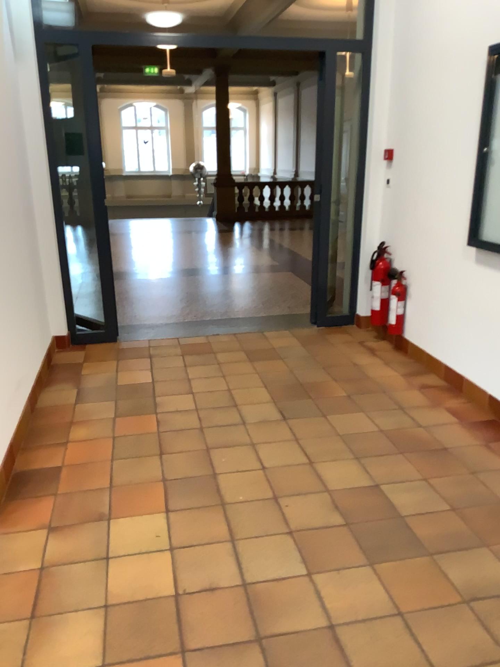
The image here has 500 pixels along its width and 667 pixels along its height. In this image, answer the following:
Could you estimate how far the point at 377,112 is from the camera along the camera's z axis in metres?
4.51

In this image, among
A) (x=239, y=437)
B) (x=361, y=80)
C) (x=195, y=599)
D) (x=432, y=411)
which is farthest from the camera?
(x=361, y=80)

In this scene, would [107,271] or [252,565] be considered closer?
[252,565]

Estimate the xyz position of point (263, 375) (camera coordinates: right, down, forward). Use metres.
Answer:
(0.10, 0.35, 3.97)

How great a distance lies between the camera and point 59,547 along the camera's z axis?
2.22 metres

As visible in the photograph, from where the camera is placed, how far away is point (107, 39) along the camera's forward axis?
3979 millimetres

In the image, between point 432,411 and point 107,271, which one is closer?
point 432,411

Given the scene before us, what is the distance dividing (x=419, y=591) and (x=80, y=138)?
376 centimetres

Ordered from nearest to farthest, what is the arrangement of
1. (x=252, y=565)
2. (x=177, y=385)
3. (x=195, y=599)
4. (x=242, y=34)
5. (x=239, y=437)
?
(x=195, y=599) < (x=252, y=565) < (x=239, y=437) < (x=177, y=385) < (x=242, y=34)

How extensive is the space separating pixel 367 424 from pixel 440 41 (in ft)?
8.32

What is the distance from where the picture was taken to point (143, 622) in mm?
1862

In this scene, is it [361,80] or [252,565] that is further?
[361,80]

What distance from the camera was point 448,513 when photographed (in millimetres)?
2438

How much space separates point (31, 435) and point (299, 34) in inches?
139

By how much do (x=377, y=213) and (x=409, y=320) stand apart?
3.26ft

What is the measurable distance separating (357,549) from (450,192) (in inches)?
95.6

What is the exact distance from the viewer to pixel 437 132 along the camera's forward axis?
3.71 m

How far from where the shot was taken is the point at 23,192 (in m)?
3.40

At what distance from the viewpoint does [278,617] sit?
1888 millimetres

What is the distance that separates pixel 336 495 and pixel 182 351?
215cm

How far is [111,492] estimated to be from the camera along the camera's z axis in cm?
258

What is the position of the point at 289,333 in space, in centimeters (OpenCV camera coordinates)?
(35, 6, 485)

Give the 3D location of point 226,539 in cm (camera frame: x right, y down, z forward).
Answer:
(-9, 88, 227)
